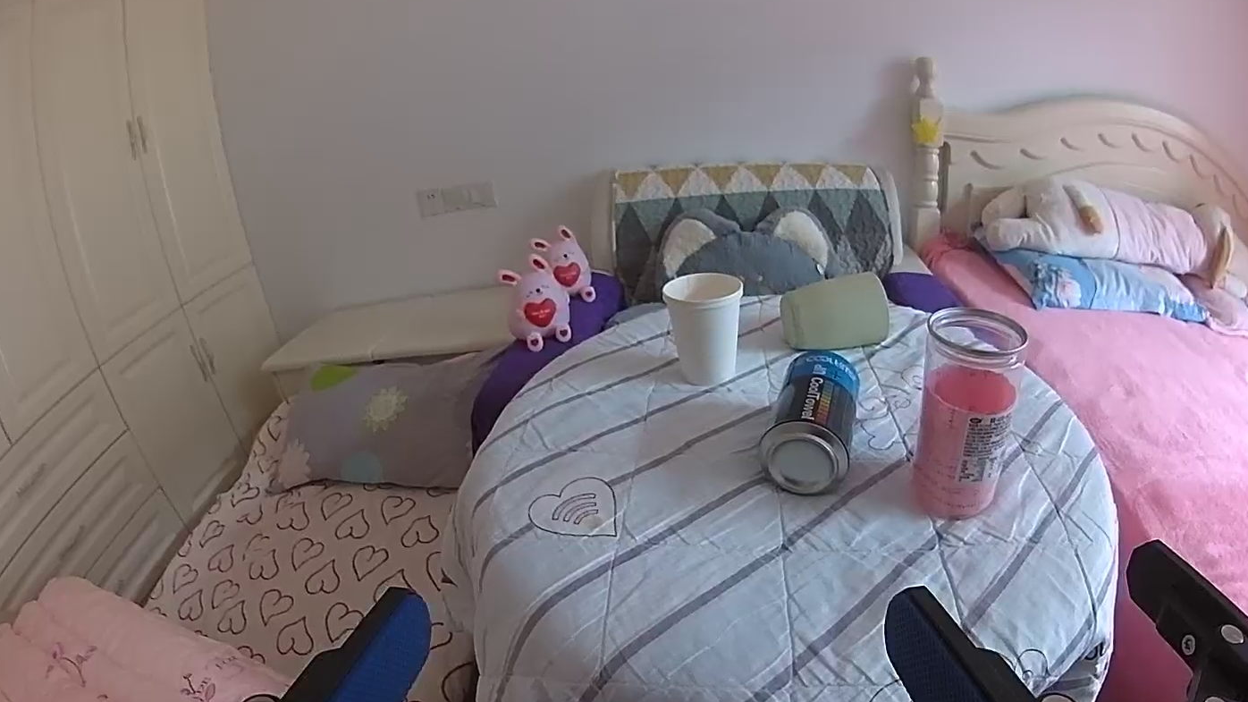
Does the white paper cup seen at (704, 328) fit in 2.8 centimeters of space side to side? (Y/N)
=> N
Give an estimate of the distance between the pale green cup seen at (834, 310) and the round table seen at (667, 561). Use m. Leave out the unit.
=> 0.331
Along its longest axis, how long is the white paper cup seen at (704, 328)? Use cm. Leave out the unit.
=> 11.1
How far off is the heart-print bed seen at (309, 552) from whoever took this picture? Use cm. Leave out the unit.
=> 97.7
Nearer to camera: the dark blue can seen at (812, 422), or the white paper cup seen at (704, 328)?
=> dark blue can
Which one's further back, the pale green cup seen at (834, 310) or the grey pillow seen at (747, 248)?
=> grey pillow
